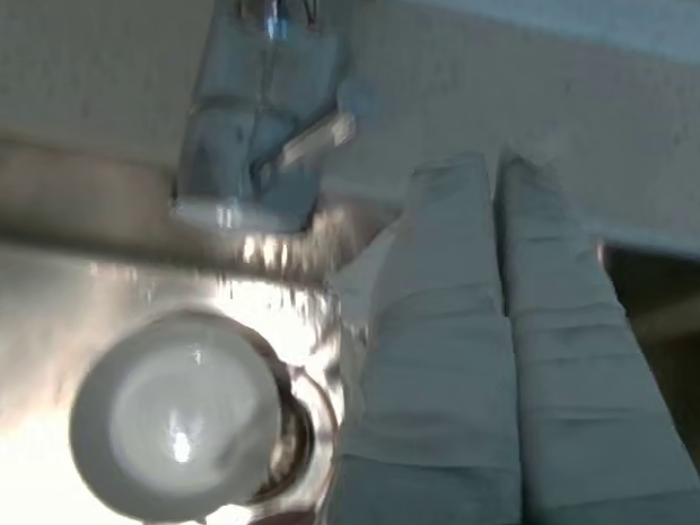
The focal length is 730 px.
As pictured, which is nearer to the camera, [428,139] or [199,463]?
[428,139]

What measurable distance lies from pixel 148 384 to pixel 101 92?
231 millimetres

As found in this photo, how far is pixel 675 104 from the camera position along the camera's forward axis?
1.030ft

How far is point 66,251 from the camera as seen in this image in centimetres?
48.9

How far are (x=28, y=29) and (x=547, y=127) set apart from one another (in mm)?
220

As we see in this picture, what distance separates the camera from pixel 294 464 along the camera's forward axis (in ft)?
1.590

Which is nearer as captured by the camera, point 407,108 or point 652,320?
point 407,108

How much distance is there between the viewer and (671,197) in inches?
12.13

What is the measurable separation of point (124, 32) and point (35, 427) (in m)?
0.286

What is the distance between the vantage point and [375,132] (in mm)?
306

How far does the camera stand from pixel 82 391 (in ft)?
1.491

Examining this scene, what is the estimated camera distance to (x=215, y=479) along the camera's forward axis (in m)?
0.471

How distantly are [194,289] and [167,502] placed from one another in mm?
133

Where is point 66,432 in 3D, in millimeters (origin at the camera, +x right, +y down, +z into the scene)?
(-178, 107, 484)

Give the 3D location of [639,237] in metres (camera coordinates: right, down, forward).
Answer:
(0.126, -0.011, 0.307)

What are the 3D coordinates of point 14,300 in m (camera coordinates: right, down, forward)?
(-0.214, 0.024, 0.490)

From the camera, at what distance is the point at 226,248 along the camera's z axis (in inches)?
19.26

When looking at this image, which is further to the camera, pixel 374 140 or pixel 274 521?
pixel 274 521

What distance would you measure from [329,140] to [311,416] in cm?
28.6

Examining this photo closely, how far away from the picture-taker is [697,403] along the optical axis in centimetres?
39.9
